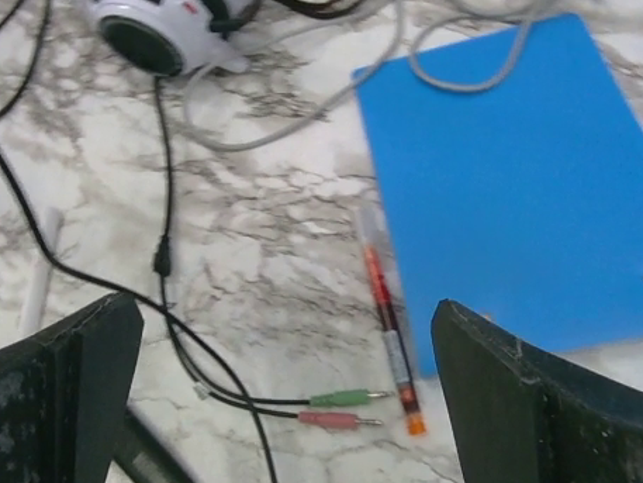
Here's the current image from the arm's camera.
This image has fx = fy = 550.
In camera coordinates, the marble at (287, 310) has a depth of 34.9 centimetres.
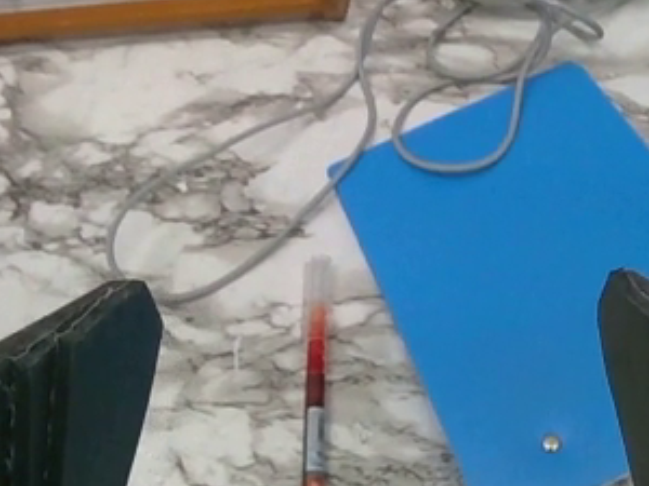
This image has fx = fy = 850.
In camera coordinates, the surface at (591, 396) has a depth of 36.9 centimetres.
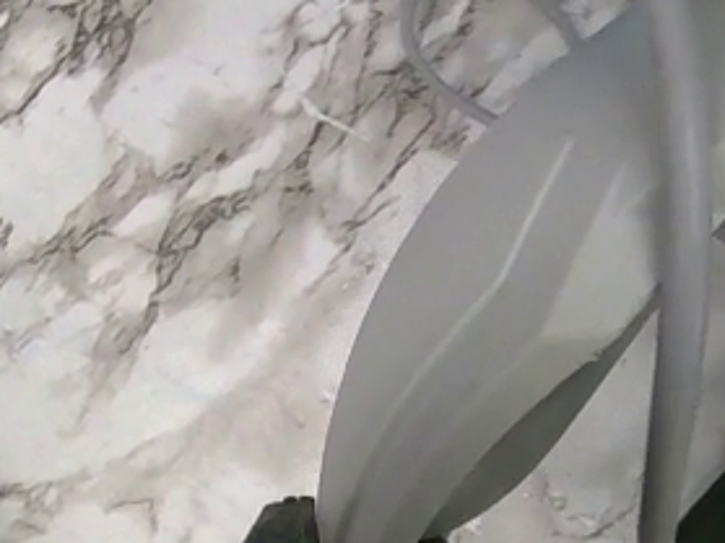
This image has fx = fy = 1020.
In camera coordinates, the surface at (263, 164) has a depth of 33.4 centimetres.
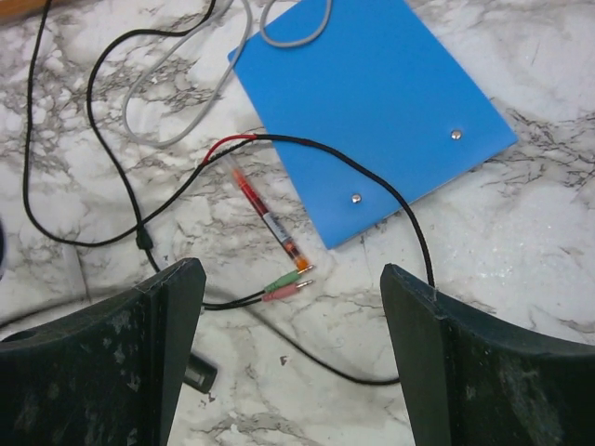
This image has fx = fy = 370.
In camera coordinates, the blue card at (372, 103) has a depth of 30.1 centimetres.
